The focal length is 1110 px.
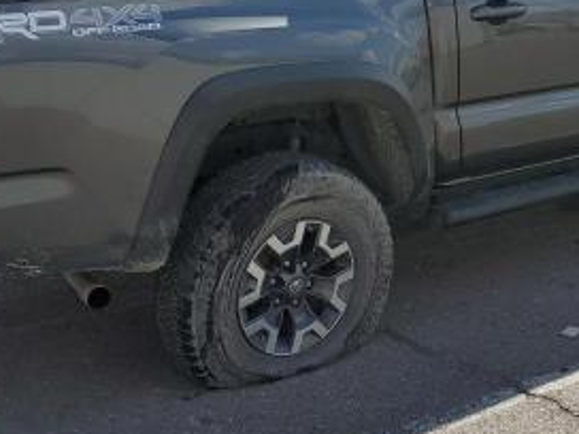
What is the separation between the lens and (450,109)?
417cm

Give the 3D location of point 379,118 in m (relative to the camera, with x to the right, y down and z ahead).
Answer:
(0.33, -0.36, 4.05)

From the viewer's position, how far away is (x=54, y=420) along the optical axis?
12.3 ft

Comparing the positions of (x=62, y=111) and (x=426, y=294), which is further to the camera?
(x=426, y=294)

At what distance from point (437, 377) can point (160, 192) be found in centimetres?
121

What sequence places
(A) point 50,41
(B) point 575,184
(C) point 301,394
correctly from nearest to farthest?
(A) point 50,41
(C) point 301,394
(B) point 575,184

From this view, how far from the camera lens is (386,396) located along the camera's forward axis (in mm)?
3832

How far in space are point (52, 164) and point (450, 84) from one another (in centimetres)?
156

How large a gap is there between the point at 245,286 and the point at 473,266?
1.63 m

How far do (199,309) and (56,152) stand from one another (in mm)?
740

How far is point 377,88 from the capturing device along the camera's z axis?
3852 millimetres

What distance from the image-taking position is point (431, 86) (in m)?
4.06

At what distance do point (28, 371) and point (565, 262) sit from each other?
2.42 metres

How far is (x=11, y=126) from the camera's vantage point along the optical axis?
127 inches

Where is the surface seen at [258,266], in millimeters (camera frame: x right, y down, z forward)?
(-103, 168, 3830)

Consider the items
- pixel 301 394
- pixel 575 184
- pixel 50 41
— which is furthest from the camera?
pixel 575 184

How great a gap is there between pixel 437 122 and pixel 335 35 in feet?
1.99

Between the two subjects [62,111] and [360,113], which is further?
[360,113]

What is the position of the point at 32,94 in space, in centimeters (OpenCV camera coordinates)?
(-73, -35, 321)

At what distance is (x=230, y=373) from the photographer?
3845 mm

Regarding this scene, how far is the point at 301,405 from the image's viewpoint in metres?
3.79

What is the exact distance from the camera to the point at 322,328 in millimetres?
4022

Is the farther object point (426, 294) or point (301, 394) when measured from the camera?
point (426, 294)
